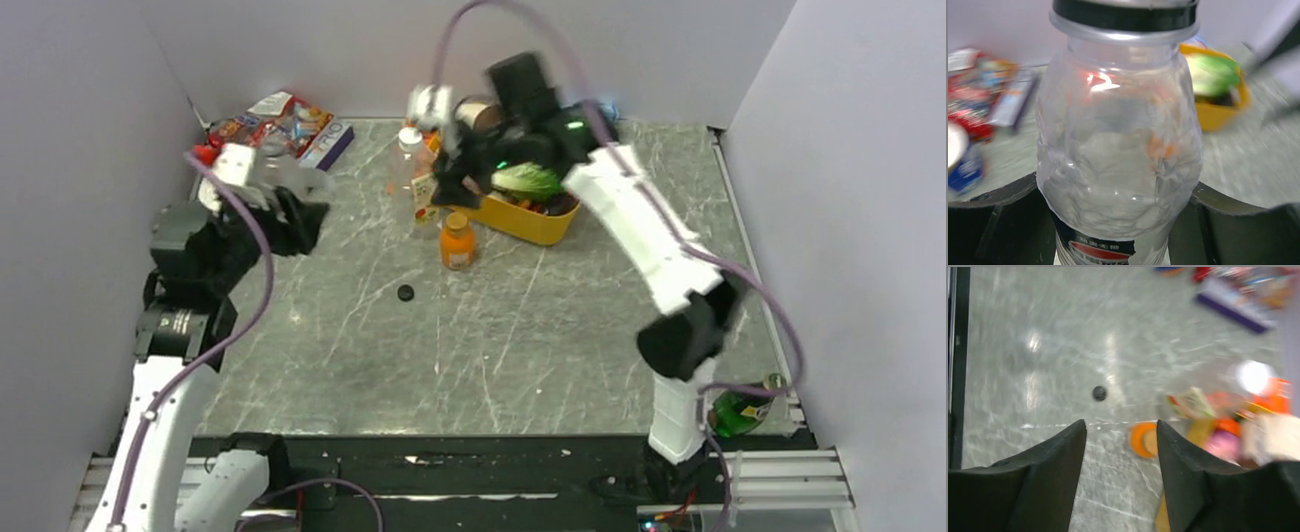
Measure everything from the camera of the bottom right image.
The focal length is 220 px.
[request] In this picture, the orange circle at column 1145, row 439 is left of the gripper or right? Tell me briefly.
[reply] Right!
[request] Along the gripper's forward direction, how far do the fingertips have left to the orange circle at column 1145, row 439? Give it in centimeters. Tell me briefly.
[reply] 8.6 cm forward.
